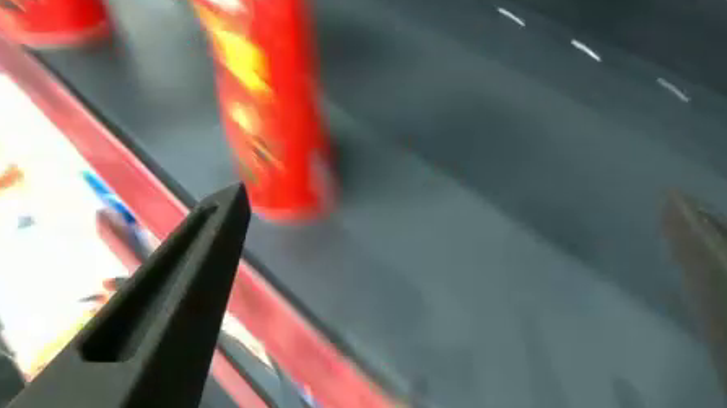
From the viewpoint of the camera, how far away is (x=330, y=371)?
0.31 meters

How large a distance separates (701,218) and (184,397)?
0.335 ft

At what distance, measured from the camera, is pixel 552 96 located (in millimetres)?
435

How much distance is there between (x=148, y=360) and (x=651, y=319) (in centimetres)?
30.3

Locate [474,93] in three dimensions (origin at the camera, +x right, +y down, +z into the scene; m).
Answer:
(0.094, -0.093, 0.444)

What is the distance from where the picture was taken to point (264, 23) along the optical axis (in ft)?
0.94

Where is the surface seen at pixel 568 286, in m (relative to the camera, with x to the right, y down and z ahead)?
(0.128, 0.052, 0.318)

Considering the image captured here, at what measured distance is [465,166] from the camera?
390mm

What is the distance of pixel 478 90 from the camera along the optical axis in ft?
1.47

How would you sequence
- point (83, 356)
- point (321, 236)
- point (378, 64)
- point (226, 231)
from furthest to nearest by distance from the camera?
point (378, 64) → point (321, 236) → point (226, 231) → point (83, 356)

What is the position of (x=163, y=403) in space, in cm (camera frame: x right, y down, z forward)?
(-3.0, 3.0, 8.2)

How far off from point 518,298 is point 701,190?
0.555ft

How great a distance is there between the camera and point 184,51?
49.6cm

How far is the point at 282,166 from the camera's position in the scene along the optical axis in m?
0.35

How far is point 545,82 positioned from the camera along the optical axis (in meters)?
0.45

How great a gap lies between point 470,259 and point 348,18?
30.2 cm

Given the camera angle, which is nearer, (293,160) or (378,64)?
(293,160)

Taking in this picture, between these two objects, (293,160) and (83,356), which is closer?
(83,356)

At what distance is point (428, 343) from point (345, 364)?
0.05 meters

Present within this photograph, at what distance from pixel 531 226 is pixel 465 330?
9.3 centimetres

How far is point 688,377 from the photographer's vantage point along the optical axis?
275mm

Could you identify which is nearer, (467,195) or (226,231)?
(226,231)

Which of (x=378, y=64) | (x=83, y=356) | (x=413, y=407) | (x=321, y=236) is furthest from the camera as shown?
(x=378, y=64)
